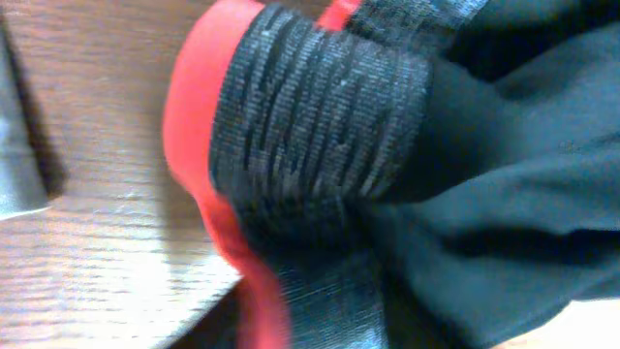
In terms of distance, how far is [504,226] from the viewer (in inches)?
5.44

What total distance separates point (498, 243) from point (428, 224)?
3.6 cm

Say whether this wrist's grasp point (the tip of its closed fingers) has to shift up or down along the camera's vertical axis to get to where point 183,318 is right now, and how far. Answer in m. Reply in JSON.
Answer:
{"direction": "down", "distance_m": 0.021}

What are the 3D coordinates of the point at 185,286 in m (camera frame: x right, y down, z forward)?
(-0.048, 0.042, 0.118)

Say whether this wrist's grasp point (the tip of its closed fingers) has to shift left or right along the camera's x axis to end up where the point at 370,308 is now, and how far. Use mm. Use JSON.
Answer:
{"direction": "right", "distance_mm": 17}

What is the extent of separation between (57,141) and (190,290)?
6.9cm

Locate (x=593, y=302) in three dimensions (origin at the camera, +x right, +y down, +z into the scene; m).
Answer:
(0.143, 0.065, 0.159)

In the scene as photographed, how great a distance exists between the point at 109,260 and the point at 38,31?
0.258 ft

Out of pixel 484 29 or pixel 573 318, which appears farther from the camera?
pixel 573 318

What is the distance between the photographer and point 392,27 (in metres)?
0.12

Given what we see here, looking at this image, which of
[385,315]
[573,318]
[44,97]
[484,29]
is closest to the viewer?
[385,315]

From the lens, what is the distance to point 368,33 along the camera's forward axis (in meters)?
0.12

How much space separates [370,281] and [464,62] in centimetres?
9.5

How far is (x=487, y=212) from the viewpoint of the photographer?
0.444 feet

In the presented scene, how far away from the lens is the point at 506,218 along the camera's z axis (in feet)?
0.45

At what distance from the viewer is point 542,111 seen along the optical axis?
0.11 meters

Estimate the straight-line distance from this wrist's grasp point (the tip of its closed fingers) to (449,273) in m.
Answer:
0.07

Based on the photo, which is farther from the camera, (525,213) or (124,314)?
(525,213)

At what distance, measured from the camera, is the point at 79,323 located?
112 millimetres

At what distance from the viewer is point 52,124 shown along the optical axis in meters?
0.10

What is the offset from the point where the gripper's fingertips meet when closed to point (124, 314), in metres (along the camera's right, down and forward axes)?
(-0.068, 0.018, 0.020)

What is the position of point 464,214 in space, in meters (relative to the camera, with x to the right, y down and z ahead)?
(0.065, 0.017, 0.134)

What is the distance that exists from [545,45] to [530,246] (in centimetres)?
8.6

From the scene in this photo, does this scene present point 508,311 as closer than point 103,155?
No

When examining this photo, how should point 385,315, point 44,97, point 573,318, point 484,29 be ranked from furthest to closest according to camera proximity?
point 573,318 > point 484,29 > point 44,97 > point 385,315

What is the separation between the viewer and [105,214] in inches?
4.32

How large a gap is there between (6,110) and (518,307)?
0.654 ft
